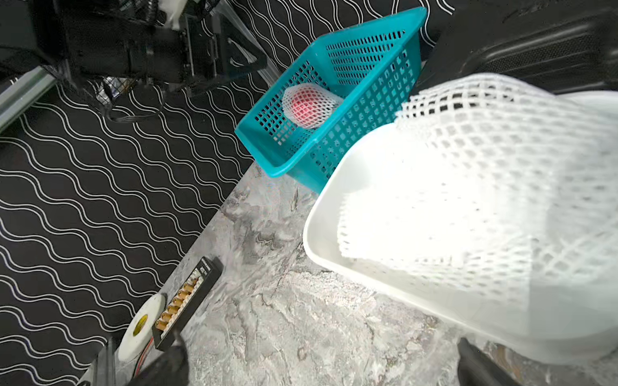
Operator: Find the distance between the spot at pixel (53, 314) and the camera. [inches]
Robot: 22.3 inches
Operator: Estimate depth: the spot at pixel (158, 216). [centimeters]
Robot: 66.3 centimeters
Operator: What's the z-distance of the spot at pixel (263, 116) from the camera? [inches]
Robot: 23.6 inches
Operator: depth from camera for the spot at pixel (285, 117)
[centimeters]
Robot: 60.7 centimeters
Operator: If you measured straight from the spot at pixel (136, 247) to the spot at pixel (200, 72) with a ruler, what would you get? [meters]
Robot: 0.464 meters
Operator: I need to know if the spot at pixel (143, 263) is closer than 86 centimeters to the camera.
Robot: yes
